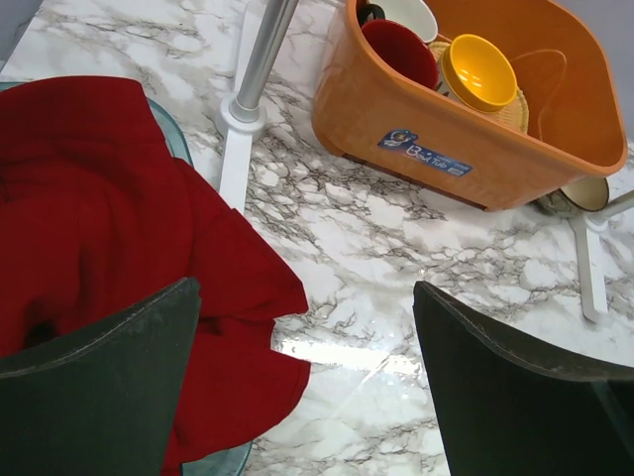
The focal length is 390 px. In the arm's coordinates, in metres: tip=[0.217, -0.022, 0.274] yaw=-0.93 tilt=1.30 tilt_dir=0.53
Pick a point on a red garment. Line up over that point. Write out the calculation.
Red garment: at (109, 218)
Where the gripper would land: (232, 348)
Gap right in the image ≈ -0.099 m
Gap up in the image ≈ 0.084 m
Image right, in the arm's axes = (cos(yaw), sin(yaw)) = (cos(-0.93), sin(-0.93)) = (0.598, -0.802)
Image up, in the arm's axes = (-sin(yaw), cos(yaw)) = (0.802, 0.598)
Move = gap right · image right + gap up · image up = -0.099 · (0.598, -0.802) + 0.084 · (0.802, 0.598) = (0.008, 0.130) m
Target = tip + move = (0.217, -0.022) + (0.008, 0.130) = (0.225, 0.108) m
Length of the move = √(0.008² + 0.130²) = 0.130 m
Already lined up (within 0.02 m)? 0.130 ≥ 0.02, so no
